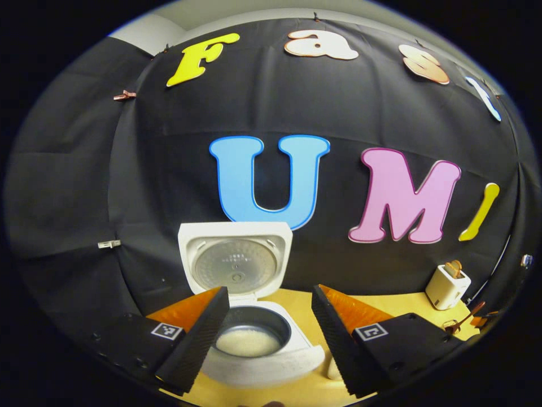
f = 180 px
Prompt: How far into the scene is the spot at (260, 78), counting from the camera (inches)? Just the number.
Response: 16.2

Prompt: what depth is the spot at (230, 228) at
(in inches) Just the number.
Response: 13.3

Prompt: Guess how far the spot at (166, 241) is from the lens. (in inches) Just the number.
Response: 26.2

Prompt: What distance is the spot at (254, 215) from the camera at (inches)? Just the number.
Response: 20.9

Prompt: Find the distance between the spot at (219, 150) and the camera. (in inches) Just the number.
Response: 19.5

